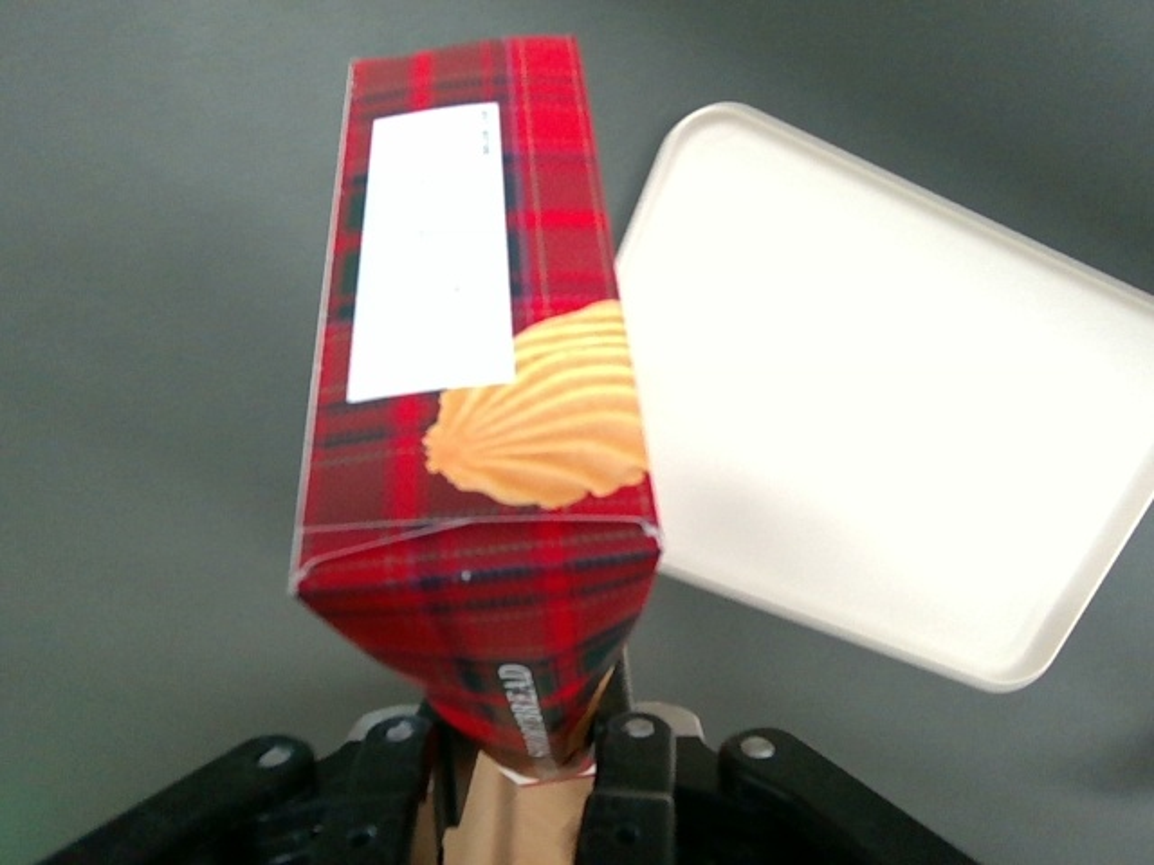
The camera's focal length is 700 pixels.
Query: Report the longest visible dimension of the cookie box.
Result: 10.2cm
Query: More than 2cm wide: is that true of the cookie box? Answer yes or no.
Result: Yes
